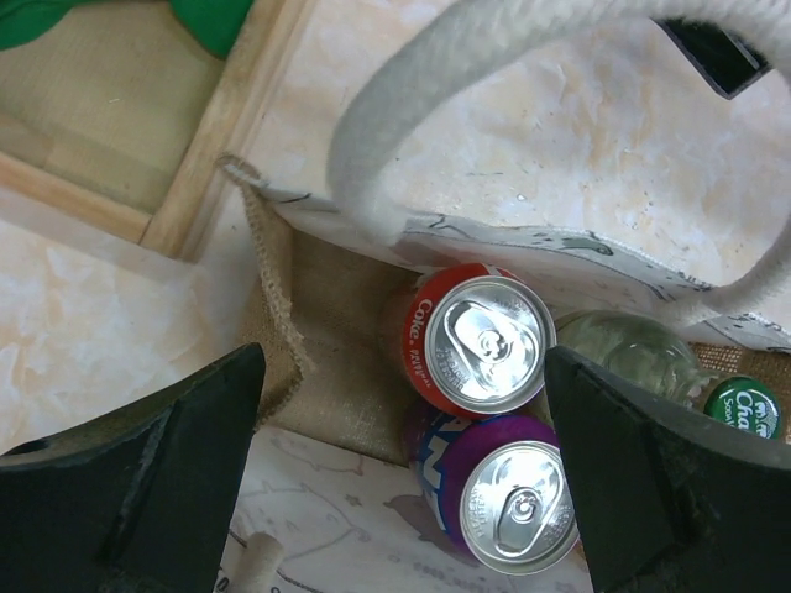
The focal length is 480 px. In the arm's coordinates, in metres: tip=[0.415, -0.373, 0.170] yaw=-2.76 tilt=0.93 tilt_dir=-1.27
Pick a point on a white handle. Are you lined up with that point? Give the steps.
White handle: at (476, 37)
Where the gripper would land, going straight down: (392, 349)
Offset right in the picture ≈ 0.003 m
Offset up in the picture ≈ 0.050 m
Picture right, in the arm's axes = (cos(yaw), sin(yaw)) = (cos(-2.76), sin(-2.76)) = (-0.928, -0.372)
Picture up, in the arm's axes = (-sin(yaw), cos(yaw)) = (0.372, -0.928)
Move = offset right * picture right + offset up * picture up = 0.003 * (-0.928, -0.372) + 0.050 * (0.372, -0.928) = (0.016, -0.048) m
Target = tip + move = (0.415, -0.373) + (0.016, -0.048) = (0.431, -0.421) m
Distance to move = sqrt(0.016^2 + (-0.048)^2) = 0.051 m
Lined up (within 0.02 m)? 0.051 >= 0.02, so no
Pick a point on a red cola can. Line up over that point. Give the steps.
Red cola can: at (467, 332)
Where the gripper would land, going straight down: (392, 349)
Offset right in the picture ≈ 0.028 m
Offset up in the picture ≈ 0.007 m
Picture right, in the arm's axes = (cos(yaw), sin(yaw)) = (cos(-2.76), sin(-2.76)) = (-0.928, -0.372)
Picture up, in the arm's axes = (-sin(yaw), cos(yaw)) = (0.372, -0.928)
Move = offset right * picture right + offset up * picture up = 0.028 * (-0.928, -0.372) + 0.007 * (0.372, -0.928) = (-0.023, -0.017) m
Target = tip + move = (0.415, -0.373) + (-0.023, -0.017) = (0.392, -0.390) m
Distance to move = sqrt((-0.023)^2 + (-0.017)^2) = 0.029 m
Lined up before the move (within 0.02 m)? 0.029 >= 0.02, so no
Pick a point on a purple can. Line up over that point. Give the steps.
Purple can: at (490, 475)
Where the gripper would land, going straight down: (392, 349)
Offset right in the picture ≈ 0.037 m
Offset up in the picture ≈ -0.048 m
Picture right, in the arm's axes = (cos(yaw), sin(yaw)) = (cos(-2.76), sin(-2.76)) = (-0.928, -0.372)
Picture up, in the arm's axes = (-sin(yaw), cos(yaw)) = (0.372, -0.928)
Move = offset right * picture right + offset up * picture up = 0.037 * (-0.928, -0.372) + (-0.048) * (0.372, -0.928) = (-0.052, 0.031) m
Target = tip + move = (0.415, -0.373) + (-0.052, 0.031) = (0.363, -0.342) m
Distance to move = sqrt((-0.052)^2 + 0.031^2) = 0.061 m
Lined up before the move (within 0.02 m)? 0.061 >= 0.02, so no
